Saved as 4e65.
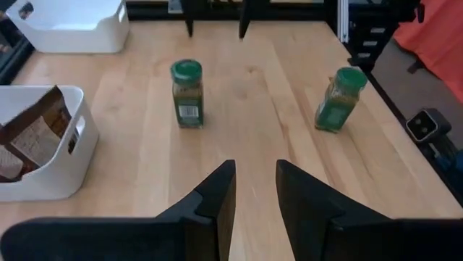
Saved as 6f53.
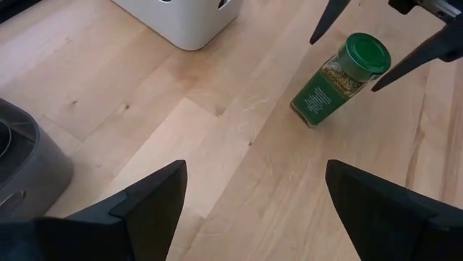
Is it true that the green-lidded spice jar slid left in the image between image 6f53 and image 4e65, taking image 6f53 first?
Yes
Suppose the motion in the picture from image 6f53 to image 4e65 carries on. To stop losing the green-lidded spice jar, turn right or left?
Left
